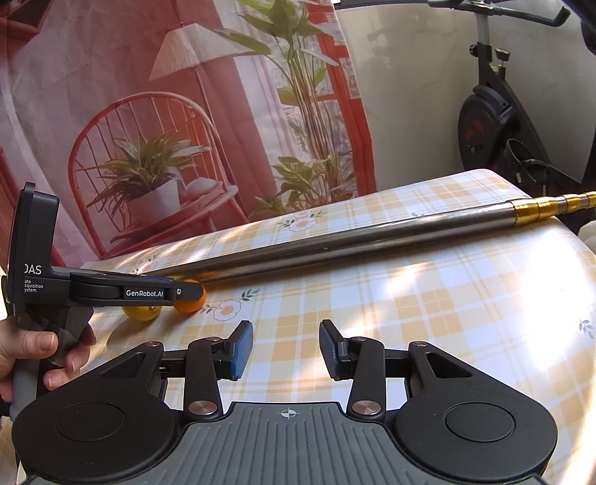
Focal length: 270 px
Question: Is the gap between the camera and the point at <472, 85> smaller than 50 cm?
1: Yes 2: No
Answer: 2

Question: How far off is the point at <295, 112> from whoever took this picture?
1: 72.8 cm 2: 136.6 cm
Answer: 1

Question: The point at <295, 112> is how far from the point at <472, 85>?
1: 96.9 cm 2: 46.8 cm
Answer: 1

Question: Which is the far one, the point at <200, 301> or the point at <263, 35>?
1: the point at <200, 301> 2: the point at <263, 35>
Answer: 2

